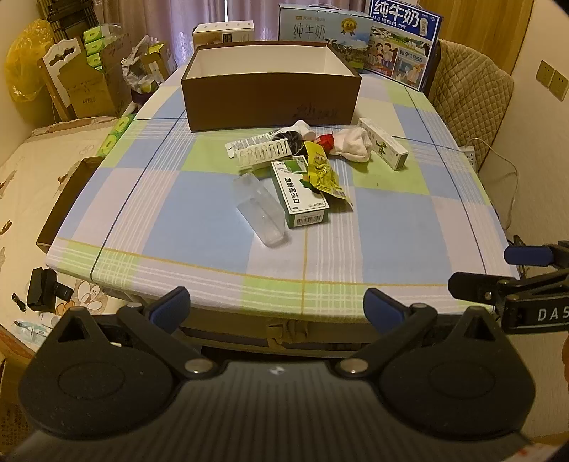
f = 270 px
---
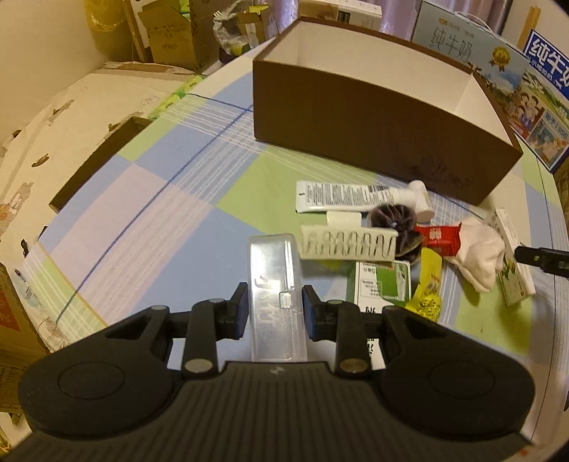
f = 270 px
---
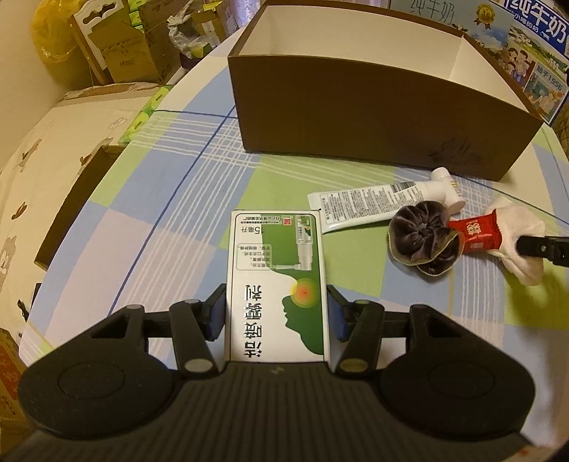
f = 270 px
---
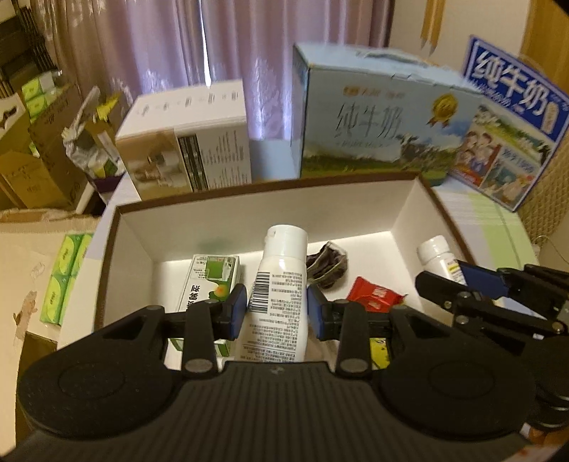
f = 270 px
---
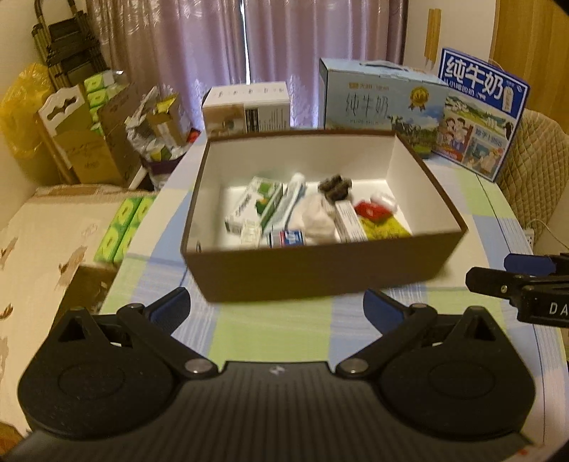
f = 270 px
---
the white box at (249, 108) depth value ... 497 millimetres
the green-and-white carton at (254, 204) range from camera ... 431 millimetres
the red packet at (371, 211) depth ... 427 millimetres
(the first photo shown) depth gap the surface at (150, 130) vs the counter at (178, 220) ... 143 millimetres
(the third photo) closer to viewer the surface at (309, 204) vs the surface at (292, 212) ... the surface at (292, 212)
